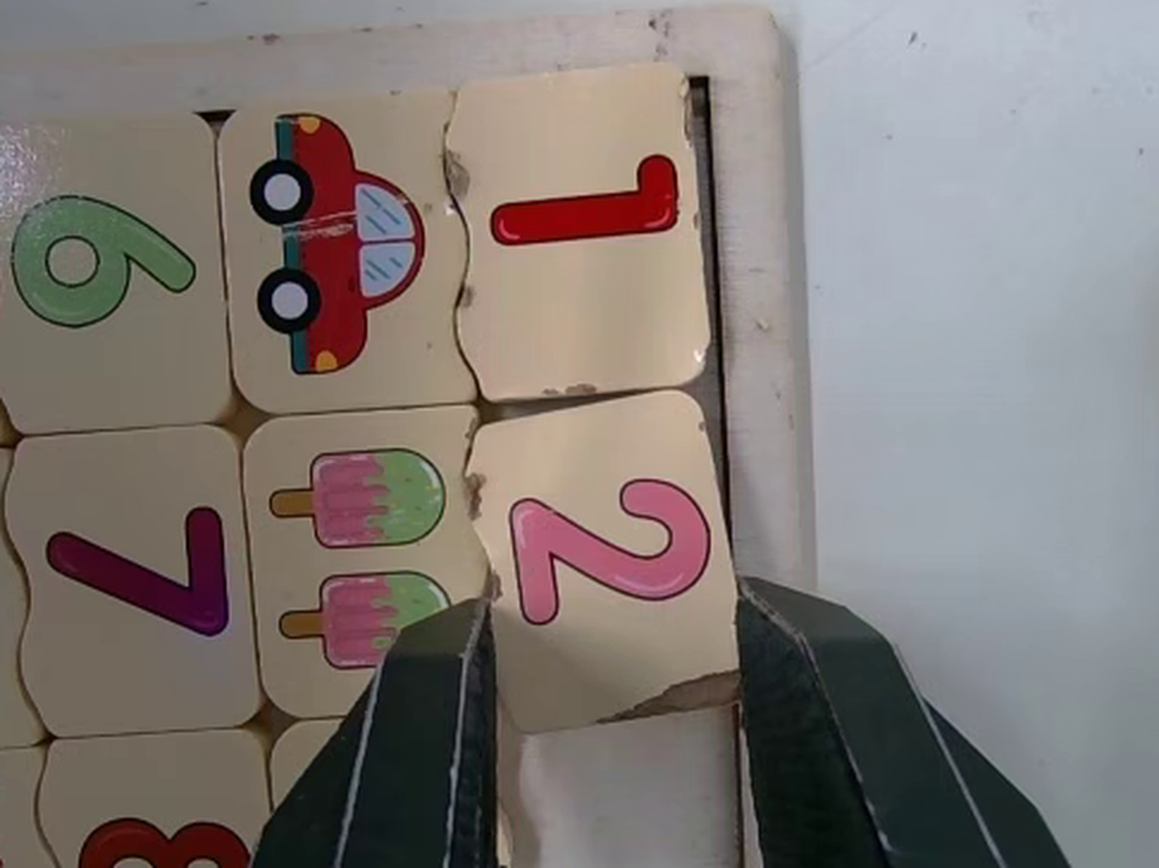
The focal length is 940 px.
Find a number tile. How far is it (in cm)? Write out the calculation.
Location: (597, 509)
Opposite edges: (581, 409), (630, 715)
Size in the image = sqrt((630 - 581)^2 + (715 - 409)^2) = 310 px
Actual size: about 3.5 cm
Depth = focal length * actual size / size in the image = 940 * 3.5 / 310 = 10.6 cm
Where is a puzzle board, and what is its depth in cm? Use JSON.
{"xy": [728, 48], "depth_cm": 10.8}
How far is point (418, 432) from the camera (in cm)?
10.9
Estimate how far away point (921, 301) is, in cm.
11.1
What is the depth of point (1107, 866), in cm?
11.6
